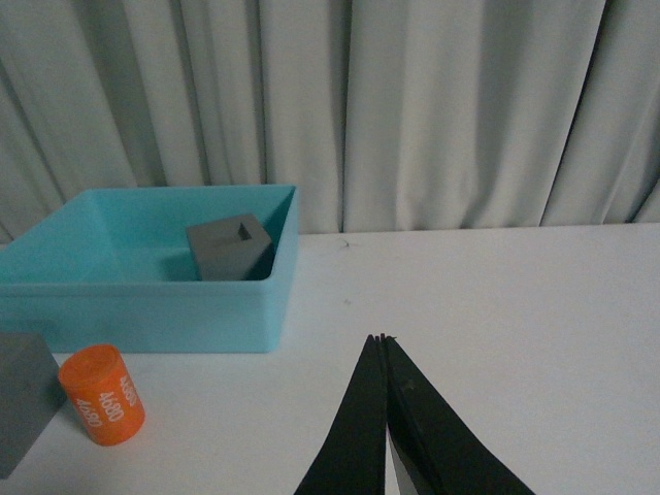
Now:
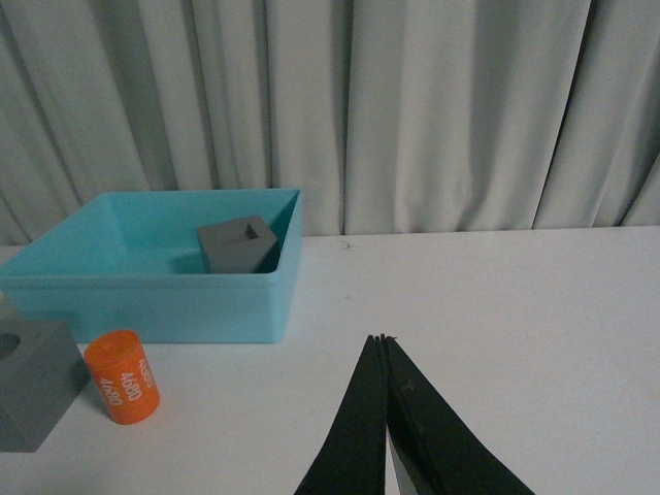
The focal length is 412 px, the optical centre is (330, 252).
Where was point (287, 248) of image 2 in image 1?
[282, 248]
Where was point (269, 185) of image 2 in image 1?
[263, 179]
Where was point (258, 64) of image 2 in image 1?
[250, 51]
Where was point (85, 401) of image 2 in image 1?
[64, 420]
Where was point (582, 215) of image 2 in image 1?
[592, 211]
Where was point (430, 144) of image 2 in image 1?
[434, 138]
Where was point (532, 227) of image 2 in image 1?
[540, 224]
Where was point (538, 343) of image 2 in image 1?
[550, 352]
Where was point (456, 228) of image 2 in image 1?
[460, 225]
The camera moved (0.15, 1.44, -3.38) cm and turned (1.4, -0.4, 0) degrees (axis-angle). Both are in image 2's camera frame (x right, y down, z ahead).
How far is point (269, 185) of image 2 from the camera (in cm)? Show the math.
In image 1: (263, 179)
Lens distortion: small
Without the rotation = (263, 179) rotated by (-1.4, 0.4, 0) degrees = (266, 189)
Disparity in y = 189 - 185 = 4 px, too small to triangulate
Estimated depth ≈ 66.1 cm
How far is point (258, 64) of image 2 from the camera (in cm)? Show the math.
In image 1: (250, 51)
Lens distortion: small
Without the rotation = (250, 51) rotated by (-1.4, 0.4, 0) degrees = (254, 64)
Disparity in x = 254 - 258 = -4 px, too small to triangulate
Estimated depth ≈ 56.5 cm
